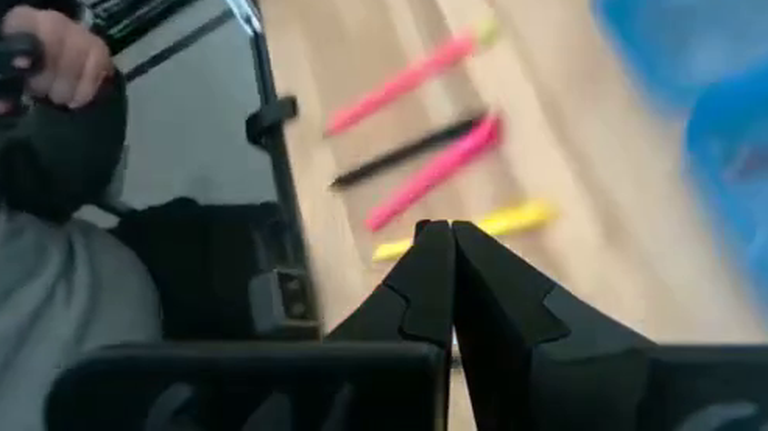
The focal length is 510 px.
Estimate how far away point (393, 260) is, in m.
0.382
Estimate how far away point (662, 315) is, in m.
0.298
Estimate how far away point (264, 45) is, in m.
0.530
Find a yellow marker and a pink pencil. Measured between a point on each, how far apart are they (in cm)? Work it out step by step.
Yellow marker: pixel (513, 220), depth ≈ 34.8 cm
Pink pencil: pixel (482, 137), depth ≈ 38.0 cm
Difference in the image plane ≈ 6.0 cm
Depth difference = 38.0 - 34.8 = 3.2 cm
Total distance = sqrt(difference in the image plane^2 + depth difference^2) = sqrt(6.0^2 + 3.2^2) = 6.8 cm
